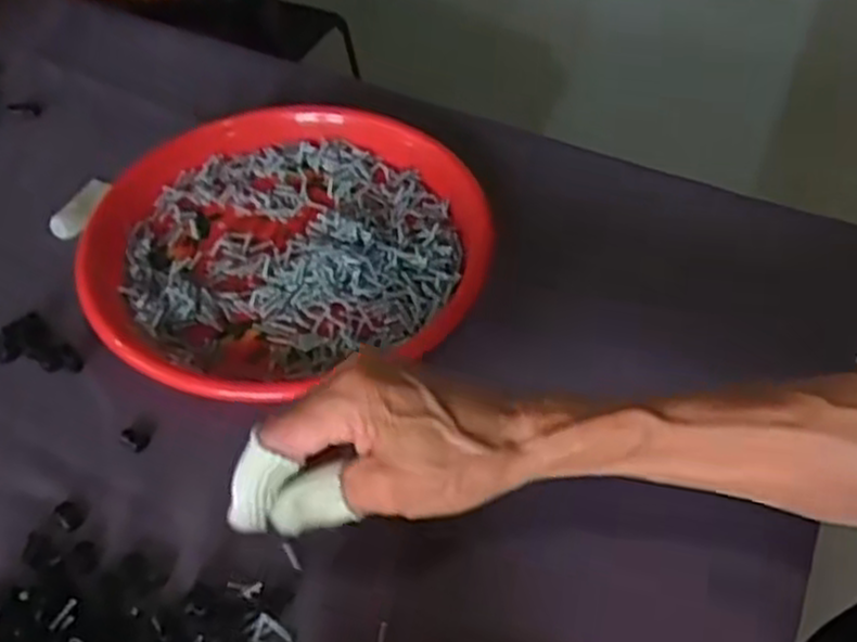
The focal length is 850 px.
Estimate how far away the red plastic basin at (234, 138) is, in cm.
52.1
